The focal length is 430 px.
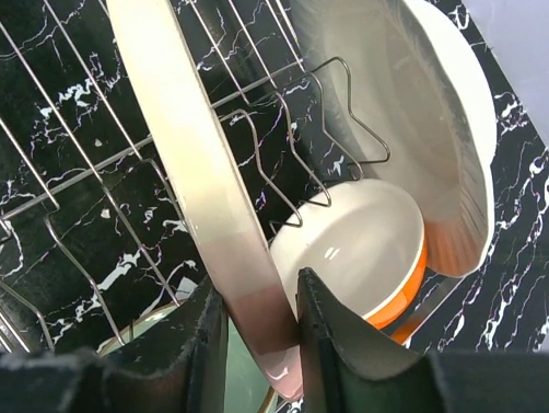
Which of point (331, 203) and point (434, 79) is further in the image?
point (331, 203)

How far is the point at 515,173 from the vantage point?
0.54 meters

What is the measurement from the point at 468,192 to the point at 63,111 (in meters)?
0.25

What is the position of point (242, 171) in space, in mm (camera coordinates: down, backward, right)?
(-28, -349, -26)

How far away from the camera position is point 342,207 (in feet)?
0.99

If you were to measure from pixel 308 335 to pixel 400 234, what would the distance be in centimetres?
18.5

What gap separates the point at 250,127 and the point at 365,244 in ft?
0.46

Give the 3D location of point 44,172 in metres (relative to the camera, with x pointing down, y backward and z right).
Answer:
(-0.022, -0.278, -0.151)

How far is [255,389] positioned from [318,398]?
0.16m

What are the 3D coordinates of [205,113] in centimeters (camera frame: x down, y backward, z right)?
(-2.3, -10.5, -1.7)

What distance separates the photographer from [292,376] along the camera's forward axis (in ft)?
0.42

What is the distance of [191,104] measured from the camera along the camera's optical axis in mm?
104

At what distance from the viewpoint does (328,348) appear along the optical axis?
0.08 meters

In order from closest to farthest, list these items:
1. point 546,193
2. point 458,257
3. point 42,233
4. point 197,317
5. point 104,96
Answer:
1. point 197,317
2. point 458,257
3. point 42,233
4. point 104,96
5. point 546,193

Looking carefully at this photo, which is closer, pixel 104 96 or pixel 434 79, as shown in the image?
pixel 434 79

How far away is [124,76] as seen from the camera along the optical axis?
0.31 metres

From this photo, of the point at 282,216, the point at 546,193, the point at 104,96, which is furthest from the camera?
the point at 546,193

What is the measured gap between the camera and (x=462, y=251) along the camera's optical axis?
0.23 metres

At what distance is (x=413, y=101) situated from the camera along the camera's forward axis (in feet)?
0.84

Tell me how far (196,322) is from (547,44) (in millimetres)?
544

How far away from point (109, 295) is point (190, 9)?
0.733ft

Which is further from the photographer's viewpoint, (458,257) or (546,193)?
(546,193)

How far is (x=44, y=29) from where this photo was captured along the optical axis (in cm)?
28.2
